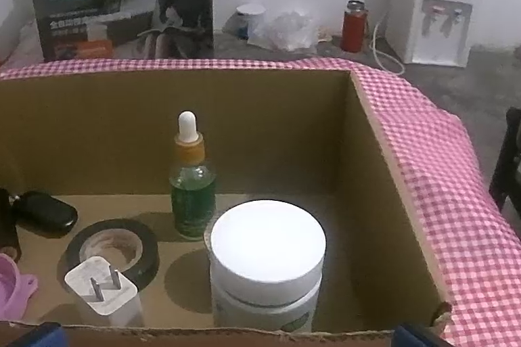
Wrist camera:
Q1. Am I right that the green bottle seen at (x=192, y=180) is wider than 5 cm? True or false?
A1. False

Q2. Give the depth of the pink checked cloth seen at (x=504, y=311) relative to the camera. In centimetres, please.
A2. About 30.3 cm

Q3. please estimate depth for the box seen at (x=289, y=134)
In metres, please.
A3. About 0.359 m

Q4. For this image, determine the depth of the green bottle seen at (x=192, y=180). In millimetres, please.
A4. About 325 mm

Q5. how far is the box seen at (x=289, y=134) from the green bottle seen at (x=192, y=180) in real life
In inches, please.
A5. About 3.3 in

